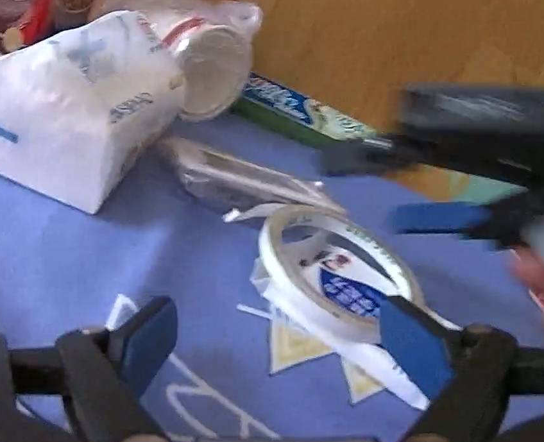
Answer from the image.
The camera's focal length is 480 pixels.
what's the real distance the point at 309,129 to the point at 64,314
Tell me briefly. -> Just about 33.5 cm.
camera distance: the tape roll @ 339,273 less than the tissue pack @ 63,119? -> No.
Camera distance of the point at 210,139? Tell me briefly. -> The camera is 35.9 cm from the point at 210,139.
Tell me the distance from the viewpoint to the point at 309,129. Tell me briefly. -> That's 45.2 cm.
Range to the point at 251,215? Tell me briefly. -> It's about 27.2 cm away.
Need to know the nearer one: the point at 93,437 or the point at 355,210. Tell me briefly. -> The point at 93,437 is the nearer one.
